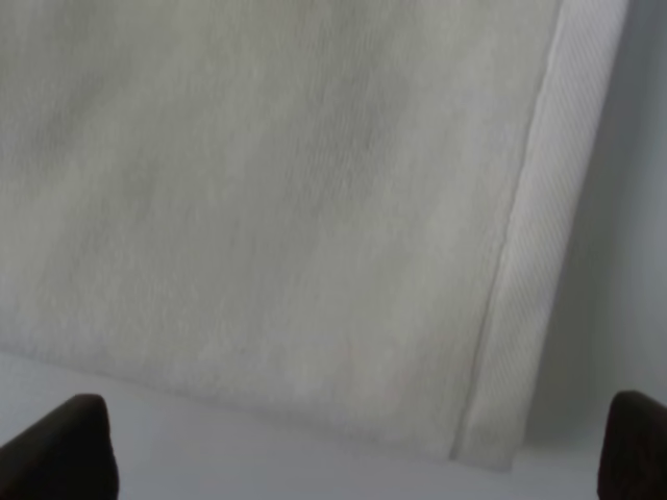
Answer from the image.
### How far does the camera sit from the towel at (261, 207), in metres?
0.211

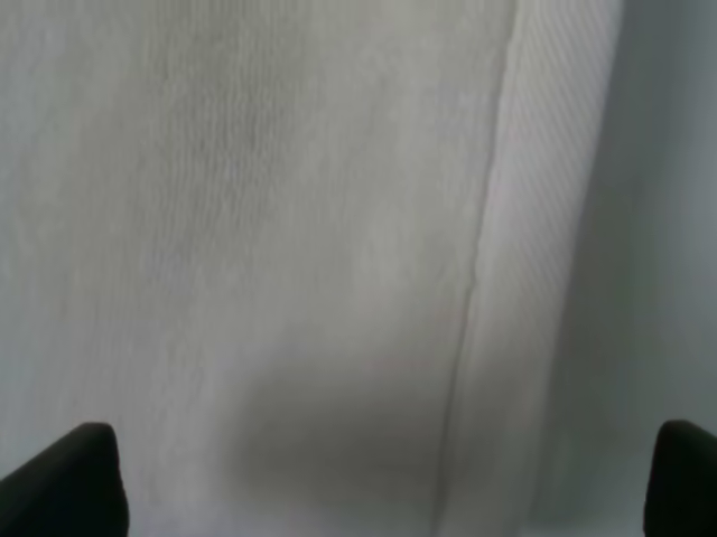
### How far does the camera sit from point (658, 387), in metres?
0.156

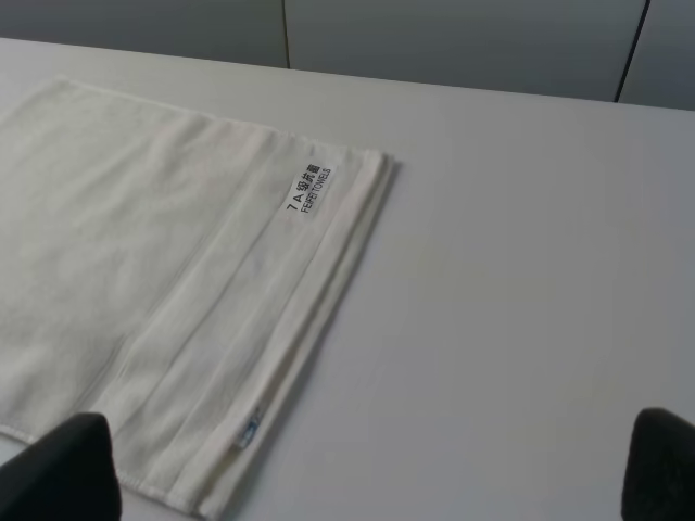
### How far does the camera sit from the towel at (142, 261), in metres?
0.497

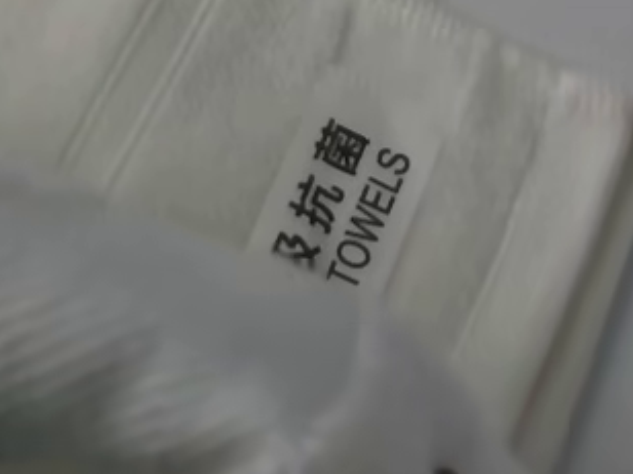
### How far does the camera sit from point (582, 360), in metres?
0.254

